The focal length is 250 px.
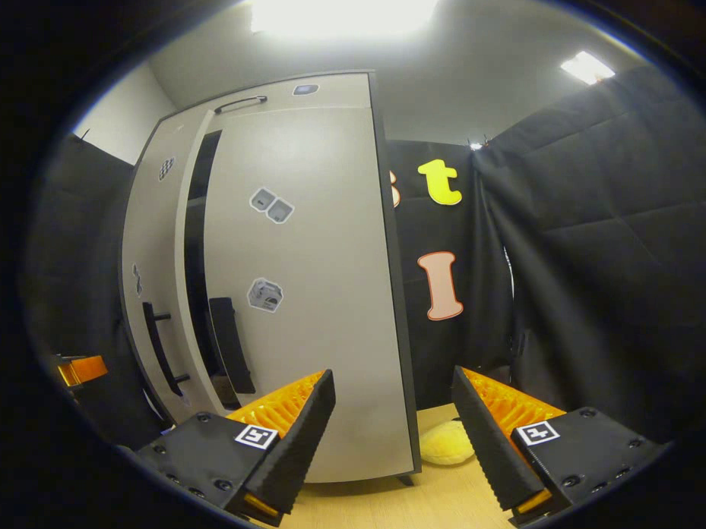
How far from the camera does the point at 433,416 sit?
689 millimetres

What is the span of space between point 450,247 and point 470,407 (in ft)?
3.029

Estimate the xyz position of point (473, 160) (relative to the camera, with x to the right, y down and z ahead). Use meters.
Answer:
(0.592, -0.622, 1.035)

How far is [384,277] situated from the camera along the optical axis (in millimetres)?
293

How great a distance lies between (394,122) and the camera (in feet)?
3.306

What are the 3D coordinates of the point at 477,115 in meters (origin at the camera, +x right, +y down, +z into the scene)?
(0.664, -0.996, 1.015)

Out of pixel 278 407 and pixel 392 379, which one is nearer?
pixel 278 407

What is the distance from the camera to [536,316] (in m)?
0.718

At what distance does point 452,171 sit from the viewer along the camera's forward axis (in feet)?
3.291

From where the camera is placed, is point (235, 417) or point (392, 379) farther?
point (392, 379)

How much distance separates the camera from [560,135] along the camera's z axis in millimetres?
503

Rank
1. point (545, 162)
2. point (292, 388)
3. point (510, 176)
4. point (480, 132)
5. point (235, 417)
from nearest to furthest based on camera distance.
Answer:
point (235, 417) < point (292, 388) < point (545, 162) < point (510, 176) < point (480, 132)

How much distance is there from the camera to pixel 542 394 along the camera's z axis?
0.594 m

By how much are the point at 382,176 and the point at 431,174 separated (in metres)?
0.807

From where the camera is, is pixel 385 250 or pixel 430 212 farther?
pixel 430 212

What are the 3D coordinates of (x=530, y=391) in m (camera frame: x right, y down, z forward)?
(0.685, 0.584, 0.652)

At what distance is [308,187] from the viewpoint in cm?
29.2

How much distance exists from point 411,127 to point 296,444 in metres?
1.324

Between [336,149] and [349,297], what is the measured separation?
8.92 inches

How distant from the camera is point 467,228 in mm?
958

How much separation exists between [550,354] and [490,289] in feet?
1.348

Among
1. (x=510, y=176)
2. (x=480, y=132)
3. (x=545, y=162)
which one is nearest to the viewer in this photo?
(x=545, y=162)

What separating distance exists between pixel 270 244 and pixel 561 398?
3.477ft
